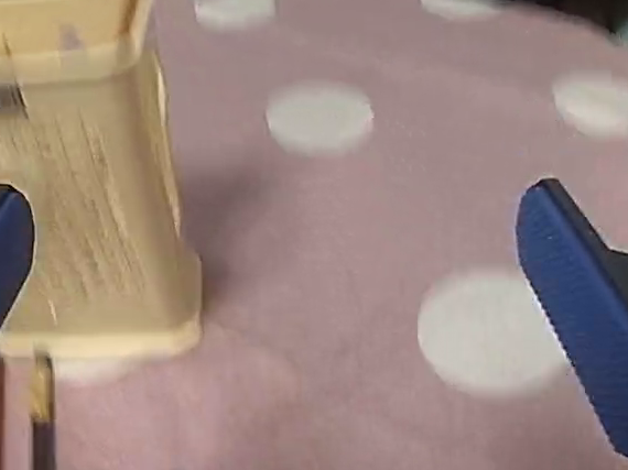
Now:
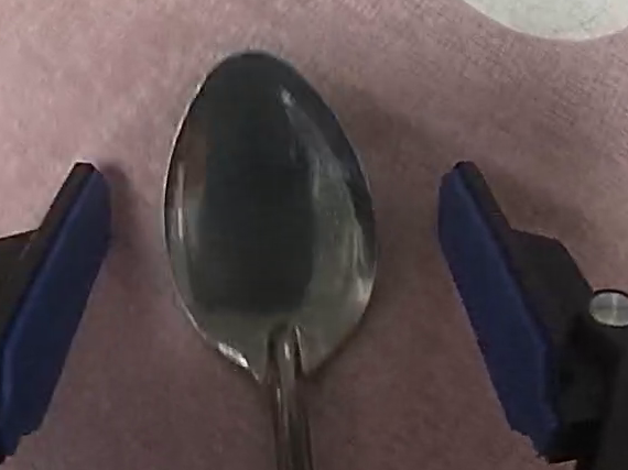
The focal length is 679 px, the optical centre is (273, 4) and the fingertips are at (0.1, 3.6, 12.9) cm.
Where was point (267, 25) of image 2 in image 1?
[346, 404]
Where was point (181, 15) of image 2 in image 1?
[300, 401]
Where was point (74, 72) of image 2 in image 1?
[246, 433]
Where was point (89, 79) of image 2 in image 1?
[254, 437]
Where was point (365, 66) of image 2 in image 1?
[400, 422]
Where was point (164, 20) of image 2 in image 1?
[291, 404]
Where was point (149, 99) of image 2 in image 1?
[287, 449]
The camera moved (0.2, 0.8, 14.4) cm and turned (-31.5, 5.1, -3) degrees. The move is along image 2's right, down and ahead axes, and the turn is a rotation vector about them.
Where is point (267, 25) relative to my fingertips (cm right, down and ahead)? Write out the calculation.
Match in image 1: (346, 404)
Lens distortion: too large to triangulate
Depth: about 14.5 cm
Right of the camera = (x - centre x) * depth / focal length = (267 - 273) * 14.5 / 679 = -0.1 cm
Down from the camera = (y - centre y) * depth / focal length = (25 - 4) * 14.5 / 679 = 0.4 cm
Offset = (right, down, depth) - fingertips = (-0.1, 0.4, 14.5) - (0.1, 3.6, 12.9) = (-0.2, -3.2, 1.6) cm
If I closed now, would that point be between the fingertips? no
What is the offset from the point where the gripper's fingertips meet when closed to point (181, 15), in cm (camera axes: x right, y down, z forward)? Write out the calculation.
Match in image 1: (300, 401)
Lens distortion: noticeable, but triangulation still works here
Corrected for the turn = (300, 401) rotated by (31.5, -5.1, 3) degrees = (230, -11)
Shift in x = 230 - 181 = 49 px
Pixels from centre = 230 - 273 = -43 px
Depth = (focal length * move right - pixels from centre * move ahead) / shift = (679 * 0.2 - (-43) * 14.4) / 49 = (135.8 - (-619.2)) / 49 = 755 / 49 = 15.4 cm
Right of the camera = (x - centre x) * depth / focal length = (181 - 273) * 15.4 / 679 = -2.1 cm
Down from the camera = (y - centre y) * depth / focal length = (15 - 4) * 15.4 / 679 = 0.2 cm
Offset = (right, down, depth) - fingertips = (-2.1, 0.2, 15.4) - (0.1, 3.6, 12.9) = (-2.2, -3.4, 2.5) cm
If I closed now, would that point be between the fingertips? no
